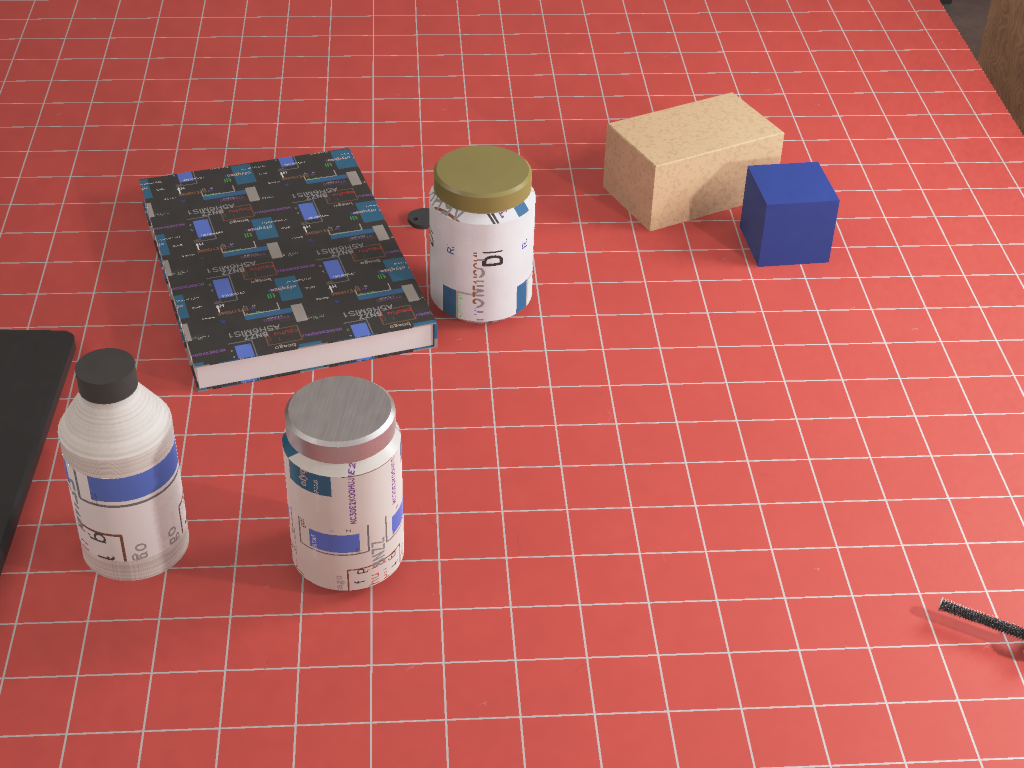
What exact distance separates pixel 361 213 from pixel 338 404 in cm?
32.9

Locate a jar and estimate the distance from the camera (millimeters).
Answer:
(481, 233), 1007 millimeters

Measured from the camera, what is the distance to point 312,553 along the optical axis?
0.848 m

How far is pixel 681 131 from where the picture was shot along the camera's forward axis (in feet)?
3.780

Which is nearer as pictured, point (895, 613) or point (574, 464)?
point (895, 613)

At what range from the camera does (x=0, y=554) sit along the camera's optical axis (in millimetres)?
868

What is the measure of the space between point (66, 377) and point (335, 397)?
0.848ft

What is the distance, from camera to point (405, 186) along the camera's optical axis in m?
1.189

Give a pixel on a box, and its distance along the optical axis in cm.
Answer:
(687, 159), 112.4 cm

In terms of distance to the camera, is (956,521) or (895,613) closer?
(895,613)

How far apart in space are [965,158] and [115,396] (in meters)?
0.724

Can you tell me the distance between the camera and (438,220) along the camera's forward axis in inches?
40.04

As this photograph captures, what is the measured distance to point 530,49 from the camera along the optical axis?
4.477 ft

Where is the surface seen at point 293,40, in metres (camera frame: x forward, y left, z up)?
(1.368, 0.187, 0.295)

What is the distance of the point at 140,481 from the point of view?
32.64 inches

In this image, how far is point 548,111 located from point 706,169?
0.629ft

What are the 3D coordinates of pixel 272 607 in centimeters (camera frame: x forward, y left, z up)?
(85.6, 12.9, -12.0)

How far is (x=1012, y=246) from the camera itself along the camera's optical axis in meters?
1.144

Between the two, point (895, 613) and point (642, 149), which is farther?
point (642, 149)
